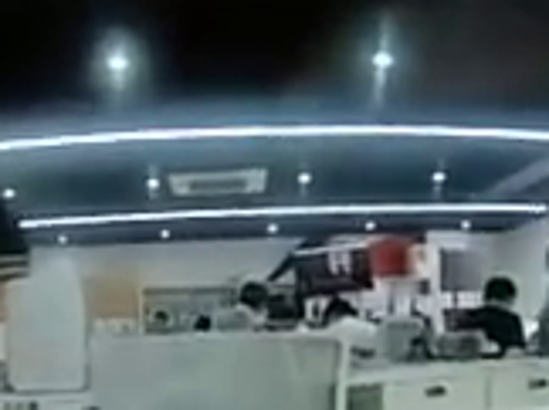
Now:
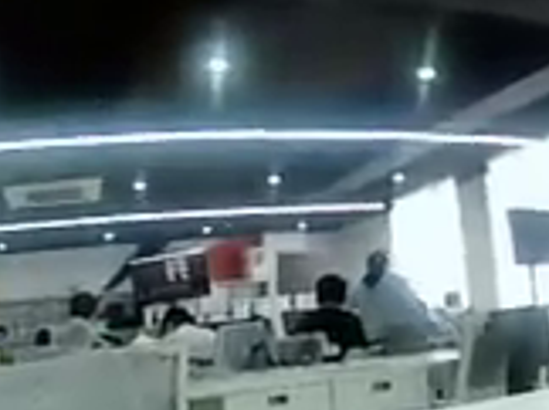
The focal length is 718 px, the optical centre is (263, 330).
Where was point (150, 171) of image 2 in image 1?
[314, 164]
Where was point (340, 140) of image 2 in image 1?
[503, 139]
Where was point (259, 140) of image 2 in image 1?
[422, 137]
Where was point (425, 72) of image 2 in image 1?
out of view
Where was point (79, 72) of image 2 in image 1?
[244, 64]
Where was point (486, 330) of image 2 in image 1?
out of view
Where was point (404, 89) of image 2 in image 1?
out of view
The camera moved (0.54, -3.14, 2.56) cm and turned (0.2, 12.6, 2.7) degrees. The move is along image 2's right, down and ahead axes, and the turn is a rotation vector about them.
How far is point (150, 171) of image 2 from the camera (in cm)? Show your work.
Match in image 1: (314, 164)
Lens distortion: small
Without the rotation = (314, 164) rotated by (-0.2, -12.6, -2.7) degrees = (147, 167)
Parallax in y = 167 - 171 = -4 px, too small to triangulate
Estimated depth ≈ 567.4 cm
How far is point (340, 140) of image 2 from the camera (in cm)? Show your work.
Match in image 1: (503, 139)
Lens distortion: too large to triangulate
Estimated depth ≈ 581.9 cm
